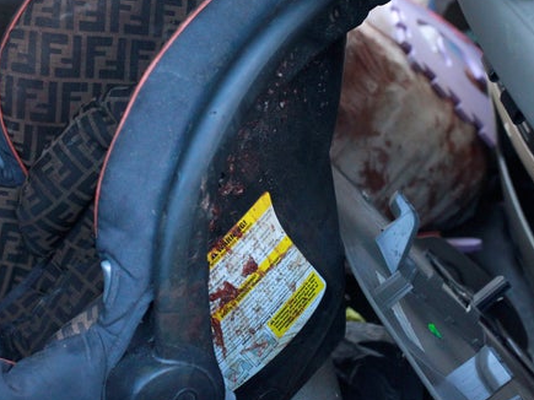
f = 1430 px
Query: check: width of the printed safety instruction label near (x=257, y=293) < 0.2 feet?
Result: No
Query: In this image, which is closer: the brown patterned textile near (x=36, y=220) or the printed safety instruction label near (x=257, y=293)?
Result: The printed safety instruction label
